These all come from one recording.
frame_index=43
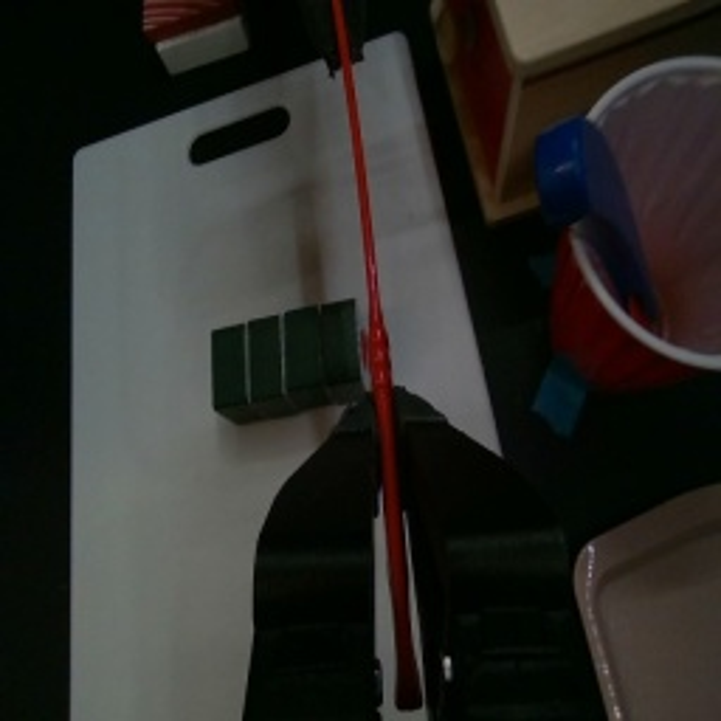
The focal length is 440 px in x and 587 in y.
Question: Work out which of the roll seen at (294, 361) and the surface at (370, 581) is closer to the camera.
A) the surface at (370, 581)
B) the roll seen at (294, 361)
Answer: A

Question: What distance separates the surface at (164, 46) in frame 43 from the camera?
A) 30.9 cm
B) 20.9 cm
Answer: A

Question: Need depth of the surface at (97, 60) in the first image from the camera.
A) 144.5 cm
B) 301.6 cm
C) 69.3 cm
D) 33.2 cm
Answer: D

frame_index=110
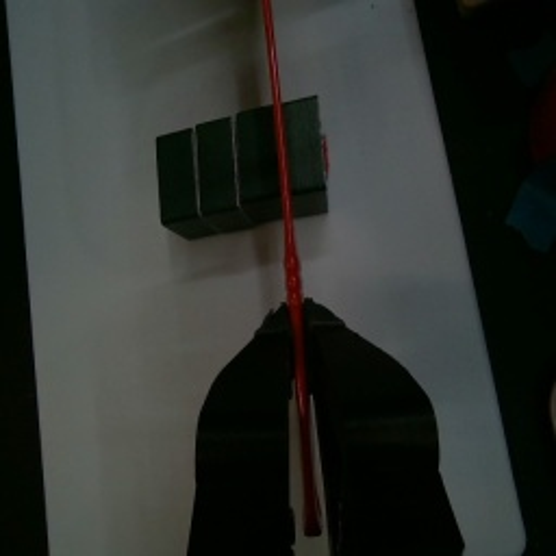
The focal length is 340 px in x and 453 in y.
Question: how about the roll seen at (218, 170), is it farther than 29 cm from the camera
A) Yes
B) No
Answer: B

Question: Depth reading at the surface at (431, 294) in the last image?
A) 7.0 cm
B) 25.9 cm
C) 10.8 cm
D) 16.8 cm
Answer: D

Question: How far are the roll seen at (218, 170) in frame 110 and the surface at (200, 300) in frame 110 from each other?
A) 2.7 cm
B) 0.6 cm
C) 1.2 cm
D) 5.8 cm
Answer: D

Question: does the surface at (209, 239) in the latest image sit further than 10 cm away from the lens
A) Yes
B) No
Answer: A

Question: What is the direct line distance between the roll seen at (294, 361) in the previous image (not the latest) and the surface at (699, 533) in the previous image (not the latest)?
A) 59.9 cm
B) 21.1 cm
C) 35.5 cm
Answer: B

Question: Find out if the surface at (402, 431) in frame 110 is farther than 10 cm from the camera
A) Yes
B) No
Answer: B

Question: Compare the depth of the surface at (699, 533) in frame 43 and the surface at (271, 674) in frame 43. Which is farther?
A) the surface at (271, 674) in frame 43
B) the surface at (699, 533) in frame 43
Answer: B

